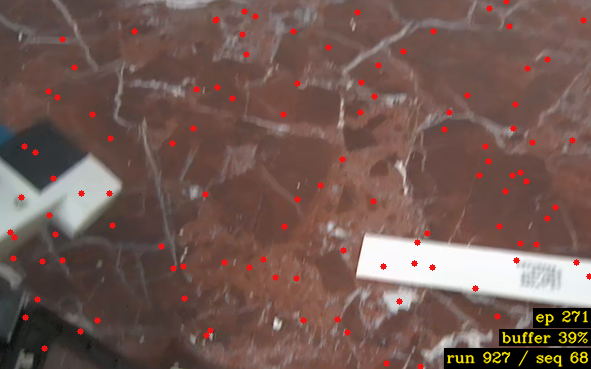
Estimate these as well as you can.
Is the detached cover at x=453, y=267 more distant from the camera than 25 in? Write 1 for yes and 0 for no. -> 0
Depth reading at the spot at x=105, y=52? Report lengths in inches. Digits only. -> 19.0
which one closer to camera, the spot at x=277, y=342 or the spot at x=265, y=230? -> spot at x=277, y=342
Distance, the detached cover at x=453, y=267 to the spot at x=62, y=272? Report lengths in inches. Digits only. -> 10.6
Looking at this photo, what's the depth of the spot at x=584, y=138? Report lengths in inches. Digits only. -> 11.9
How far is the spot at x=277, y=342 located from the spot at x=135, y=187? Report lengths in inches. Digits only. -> 6.7
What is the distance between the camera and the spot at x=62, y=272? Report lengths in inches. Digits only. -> 13.5
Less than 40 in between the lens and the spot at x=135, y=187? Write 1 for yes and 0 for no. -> 1
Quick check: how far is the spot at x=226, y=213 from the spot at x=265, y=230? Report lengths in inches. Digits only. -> 1.3
